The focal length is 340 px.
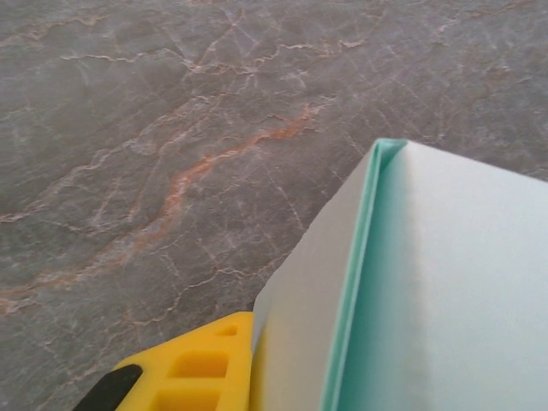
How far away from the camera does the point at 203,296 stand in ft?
0.443

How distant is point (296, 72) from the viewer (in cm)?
17.2

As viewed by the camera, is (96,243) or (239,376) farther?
(96,243)

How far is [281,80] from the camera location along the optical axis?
0.554ft

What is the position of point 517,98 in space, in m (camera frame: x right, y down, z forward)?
(0.144, -0.063, 0.194)

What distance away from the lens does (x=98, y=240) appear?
13.4 centimetres

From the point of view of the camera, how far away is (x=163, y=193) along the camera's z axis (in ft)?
0.471

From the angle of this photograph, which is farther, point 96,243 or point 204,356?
point 96,243

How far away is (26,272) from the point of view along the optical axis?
0.414 feet

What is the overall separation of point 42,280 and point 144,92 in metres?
0.090

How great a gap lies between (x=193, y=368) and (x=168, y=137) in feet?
0.348

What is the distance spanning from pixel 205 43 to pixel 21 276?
0.428ft

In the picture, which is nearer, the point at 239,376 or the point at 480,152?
the point at 239,376

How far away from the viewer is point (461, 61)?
0.194m

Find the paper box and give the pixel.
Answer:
(454, 282)

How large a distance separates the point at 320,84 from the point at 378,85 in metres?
0.032

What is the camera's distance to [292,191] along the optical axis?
6.06 inches

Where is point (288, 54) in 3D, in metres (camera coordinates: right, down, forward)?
(0.010, -0.079, 0.174)
